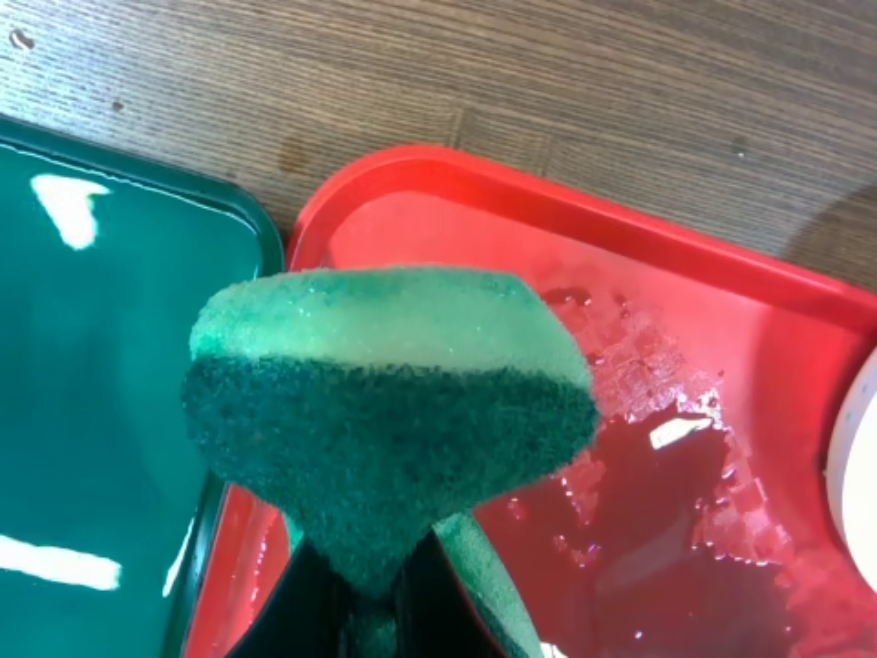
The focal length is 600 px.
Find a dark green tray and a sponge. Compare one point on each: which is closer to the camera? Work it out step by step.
Dark green tray: at (4, 494), depth: about 21.2 cm
Sponge: at (386, 393), depth: about 6.7 cm
Depths: 6.7 < 21.2
Answer: sponge
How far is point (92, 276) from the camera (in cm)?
20.4
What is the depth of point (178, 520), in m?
0.222
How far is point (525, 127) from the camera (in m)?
0.220
